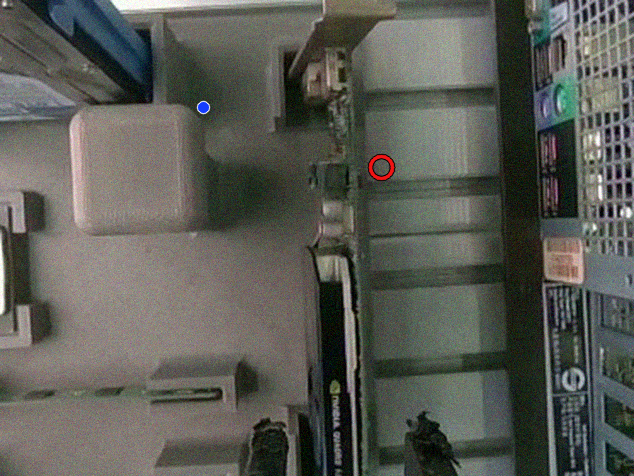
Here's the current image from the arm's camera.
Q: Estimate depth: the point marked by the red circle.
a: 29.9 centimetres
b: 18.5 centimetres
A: a
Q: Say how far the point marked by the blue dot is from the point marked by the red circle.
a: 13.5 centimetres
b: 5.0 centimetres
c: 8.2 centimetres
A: c
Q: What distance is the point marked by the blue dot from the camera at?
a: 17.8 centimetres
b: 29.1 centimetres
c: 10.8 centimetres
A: b
